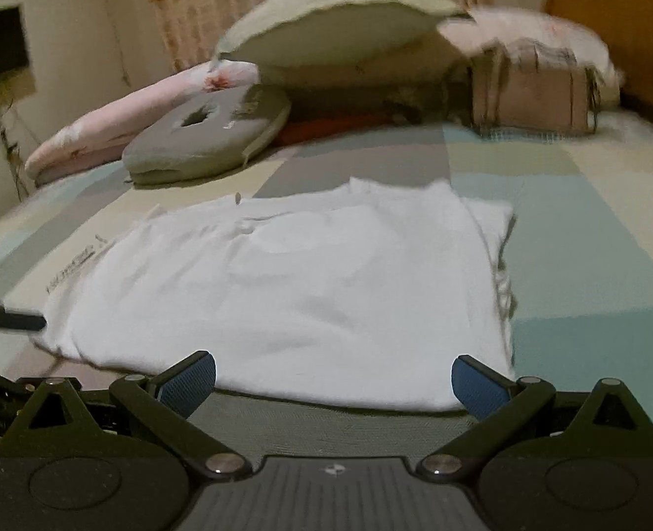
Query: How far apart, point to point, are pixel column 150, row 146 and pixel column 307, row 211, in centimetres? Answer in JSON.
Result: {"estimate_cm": 40.2}
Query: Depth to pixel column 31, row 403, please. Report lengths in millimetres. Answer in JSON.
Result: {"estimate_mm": 62}
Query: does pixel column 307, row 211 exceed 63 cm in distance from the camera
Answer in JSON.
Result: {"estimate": false}
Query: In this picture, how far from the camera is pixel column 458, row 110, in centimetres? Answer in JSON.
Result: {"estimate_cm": 60.5}
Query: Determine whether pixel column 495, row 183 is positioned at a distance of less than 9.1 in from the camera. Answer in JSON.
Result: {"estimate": false}
